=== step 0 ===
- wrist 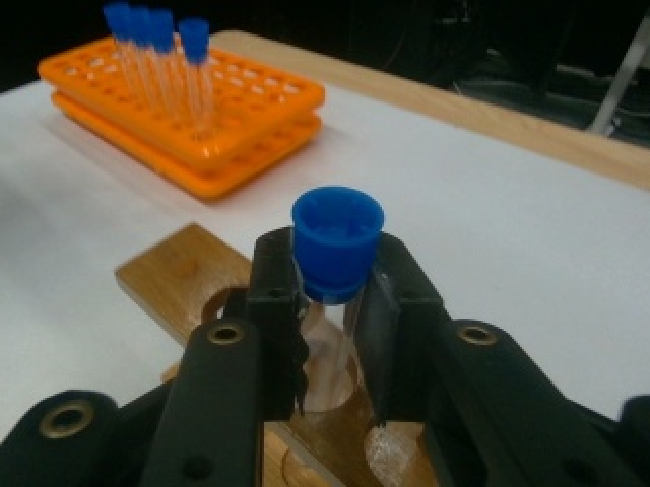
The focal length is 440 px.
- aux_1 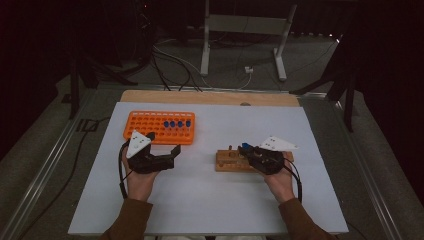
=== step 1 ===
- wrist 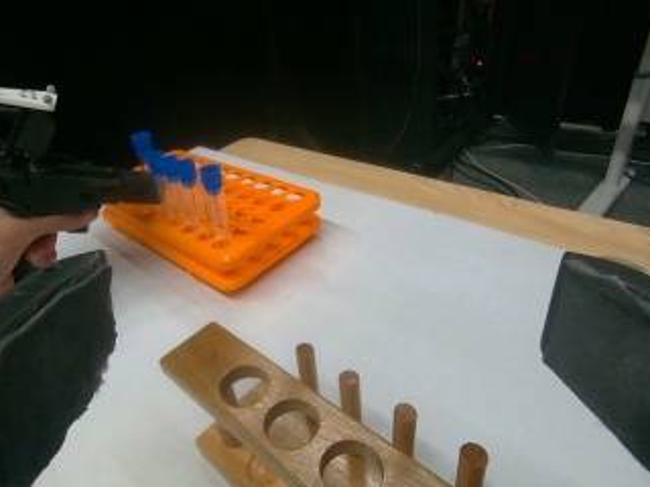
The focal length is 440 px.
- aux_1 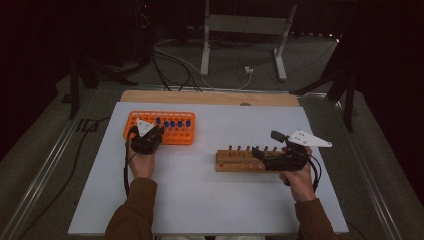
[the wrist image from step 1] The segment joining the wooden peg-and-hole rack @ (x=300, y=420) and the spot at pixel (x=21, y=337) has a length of 15.1 cm.
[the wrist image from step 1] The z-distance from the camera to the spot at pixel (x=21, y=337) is 5.7 cm.
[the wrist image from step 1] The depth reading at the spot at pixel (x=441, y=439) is 25.7 cm.
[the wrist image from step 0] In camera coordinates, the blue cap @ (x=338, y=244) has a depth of 6.6 cm.
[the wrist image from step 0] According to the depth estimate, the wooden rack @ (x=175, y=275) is 14.2 cm from the camera.
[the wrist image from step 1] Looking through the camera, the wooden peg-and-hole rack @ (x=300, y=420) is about 19.0 cm away.
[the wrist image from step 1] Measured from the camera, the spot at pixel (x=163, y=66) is 122.4 cm away.
